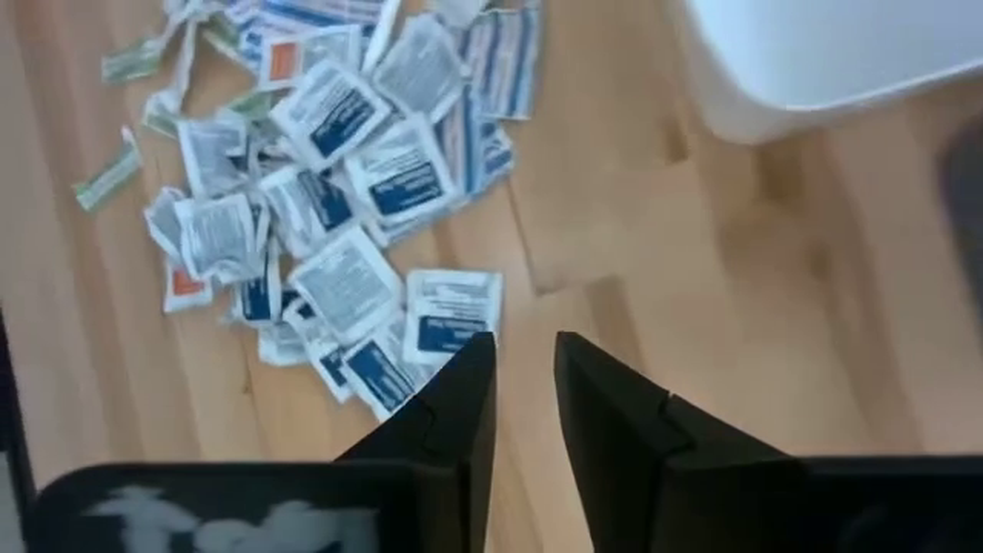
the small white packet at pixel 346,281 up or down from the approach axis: down
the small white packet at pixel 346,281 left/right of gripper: left
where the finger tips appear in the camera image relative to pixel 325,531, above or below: above
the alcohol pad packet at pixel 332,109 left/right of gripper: left
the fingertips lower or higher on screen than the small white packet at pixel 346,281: lower
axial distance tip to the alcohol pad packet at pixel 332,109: 18 cm
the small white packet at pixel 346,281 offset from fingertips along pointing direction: 16 cm
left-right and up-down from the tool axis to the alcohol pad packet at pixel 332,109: left: 9 cm, up: 5 cm
